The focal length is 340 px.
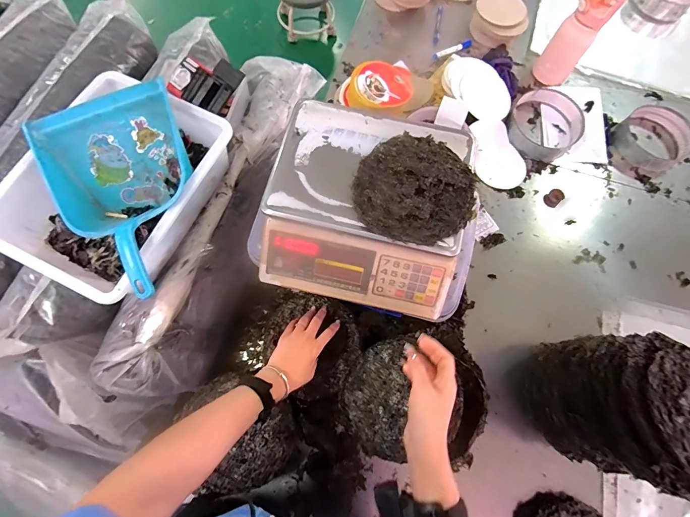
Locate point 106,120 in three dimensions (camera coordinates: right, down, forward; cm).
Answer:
(-38.8, -22.5, 54.7)

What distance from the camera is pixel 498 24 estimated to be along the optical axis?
937mm

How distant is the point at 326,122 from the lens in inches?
22.50

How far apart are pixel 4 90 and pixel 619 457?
1.317 metres

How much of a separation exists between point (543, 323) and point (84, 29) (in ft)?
3.979

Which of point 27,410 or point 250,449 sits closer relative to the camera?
point 250,449

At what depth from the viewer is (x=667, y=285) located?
2.672ft

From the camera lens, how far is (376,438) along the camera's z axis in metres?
0.572

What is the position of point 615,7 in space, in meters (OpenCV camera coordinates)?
(0.614, -0.571, 0.763)

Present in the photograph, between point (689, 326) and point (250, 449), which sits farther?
point (689, 326)

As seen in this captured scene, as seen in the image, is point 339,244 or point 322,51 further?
point 322,51

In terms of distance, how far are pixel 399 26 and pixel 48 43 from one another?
35.57 inches

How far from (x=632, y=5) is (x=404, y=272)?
1268mm

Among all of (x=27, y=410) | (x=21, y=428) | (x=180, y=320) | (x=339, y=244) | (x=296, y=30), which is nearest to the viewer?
(x=339, y=244)

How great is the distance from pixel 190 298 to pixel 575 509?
84.0 cm

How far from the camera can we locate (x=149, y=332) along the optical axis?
0.569m

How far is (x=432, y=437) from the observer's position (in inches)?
15.41

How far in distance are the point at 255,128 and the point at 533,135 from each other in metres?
0.740

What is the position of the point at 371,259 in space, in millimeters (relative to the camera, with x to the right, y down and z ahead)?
(44, 1, 553)

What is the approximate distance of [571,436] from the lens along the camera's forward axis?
22.76 inches

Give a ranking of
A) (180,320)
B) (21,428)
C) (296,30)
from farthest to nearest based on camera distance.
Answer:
(296,30) → (21,428) → (180,320)

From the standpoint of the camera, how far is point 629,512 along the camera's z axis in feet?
2.183

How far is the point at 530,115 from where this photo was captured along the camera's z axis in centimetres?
93.6
